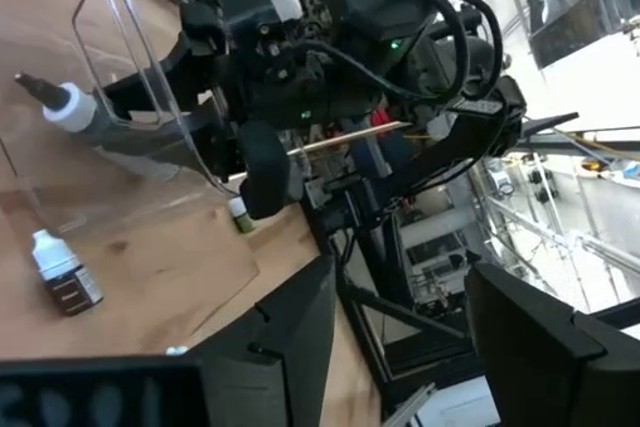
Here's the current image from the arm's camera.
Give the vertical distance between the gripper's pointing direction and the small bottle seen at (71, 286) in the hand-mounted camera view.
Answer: Roughly 6 cm down.
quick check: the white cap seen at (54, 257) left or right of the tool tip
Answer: Left, that's it.
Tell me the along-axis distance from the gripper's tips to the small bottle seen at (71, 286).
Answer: Roughly 9 cm.
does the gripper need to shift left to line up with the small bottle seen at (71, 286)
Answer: Yes
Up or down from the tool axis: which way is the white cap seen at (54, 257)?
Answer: The gripper should go down.
